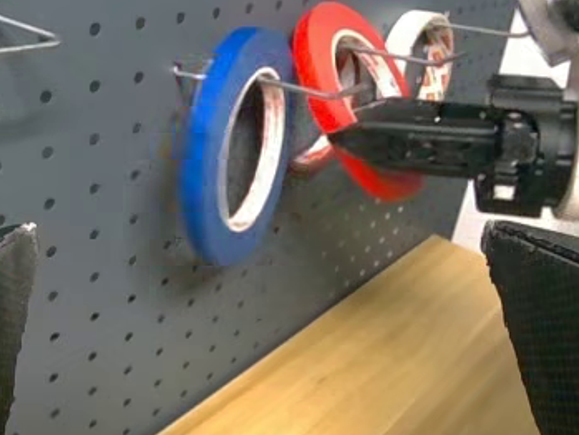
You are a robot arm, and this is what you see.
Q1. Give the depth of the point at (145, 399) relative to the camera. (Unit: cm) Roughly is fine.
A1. 41 cm.

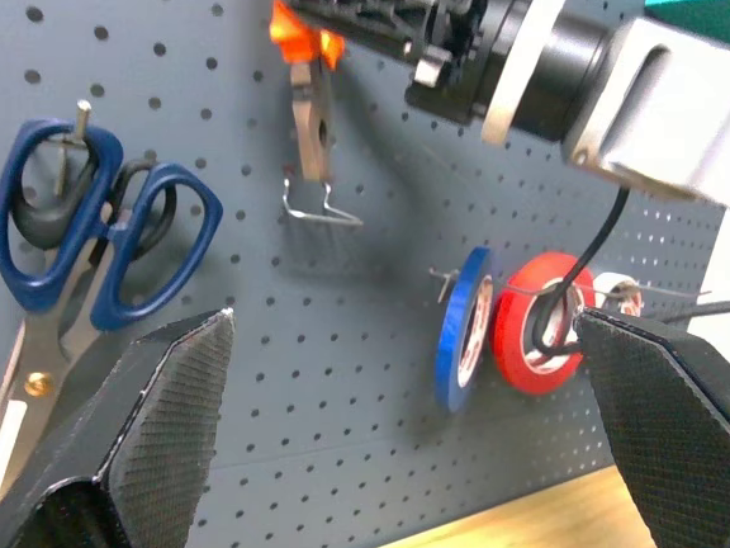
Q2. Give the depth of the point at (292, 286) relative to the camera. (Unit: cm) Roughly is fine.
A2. 31 cm.

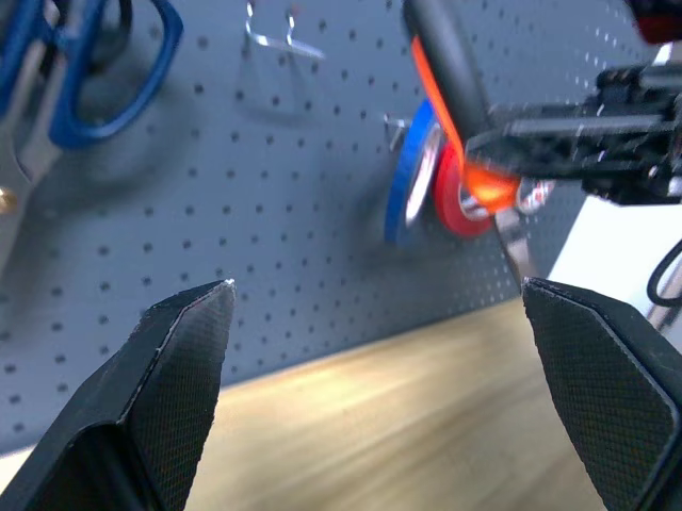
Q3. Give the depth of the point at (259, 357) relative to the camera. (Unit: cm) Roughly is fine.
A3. 39 cm.

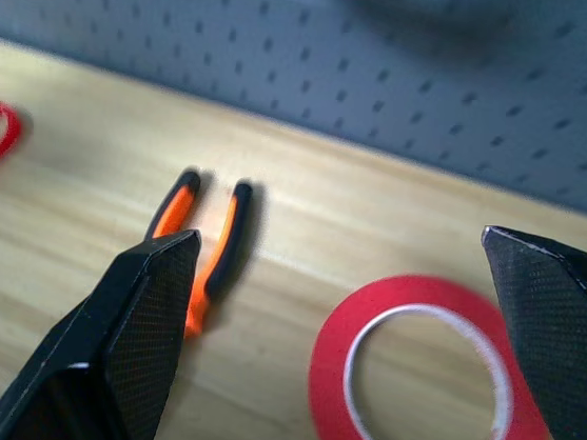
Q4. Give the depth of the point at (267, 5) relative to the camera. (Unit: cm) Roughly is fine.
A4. 25 cm.

